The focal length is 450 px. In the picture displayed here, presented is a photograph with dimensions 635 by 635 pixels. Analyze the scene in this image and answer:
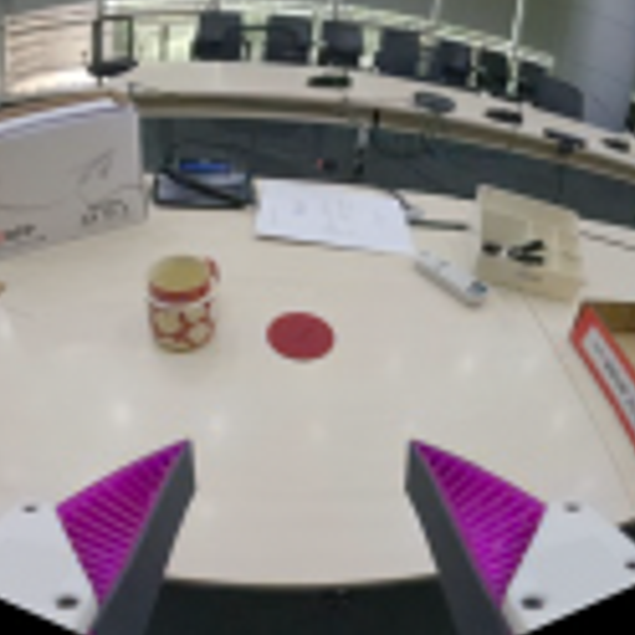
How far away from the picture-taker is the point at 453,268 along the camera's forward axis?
0.737 metres

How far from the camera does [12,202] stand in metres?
0.590

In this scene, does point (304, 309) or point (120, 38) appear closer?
point (304, 309)

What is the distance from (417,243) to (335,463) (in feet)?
1.698

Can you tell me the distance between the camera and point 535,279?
2.401 feet

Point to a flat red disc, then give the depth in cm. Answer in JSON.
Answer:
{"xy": [299, 335], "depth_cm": 60.4}

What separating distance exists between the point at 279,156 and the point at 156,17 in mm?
2875

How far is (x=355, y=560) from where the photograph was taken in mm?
372

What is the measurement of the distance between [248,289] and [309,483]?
1.080ft

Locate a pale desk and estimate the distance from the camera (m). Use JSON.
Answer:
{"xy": [345, 401], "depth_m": 0.524}

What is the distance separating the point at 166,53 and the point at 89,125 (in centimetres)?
456.0

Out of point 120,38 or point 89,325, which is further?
point 120,38

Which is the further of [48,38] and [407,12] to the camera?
[407,12]

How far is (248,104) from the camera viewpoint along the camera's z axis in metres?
1.775

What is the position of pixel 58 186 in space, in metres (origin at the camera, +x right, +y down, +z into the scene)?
(-0.429, -0.209, 0.629)

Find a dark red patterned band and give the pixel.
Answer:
[181, 304]

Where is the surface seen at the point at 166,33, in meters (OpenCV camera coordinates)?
(-1.639, -3.056, 3.937)

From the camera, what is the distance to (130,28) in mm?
3667

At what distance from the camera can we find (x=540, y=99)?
3061 millimetres

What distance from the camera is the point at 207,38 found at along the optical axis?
3.848 meters
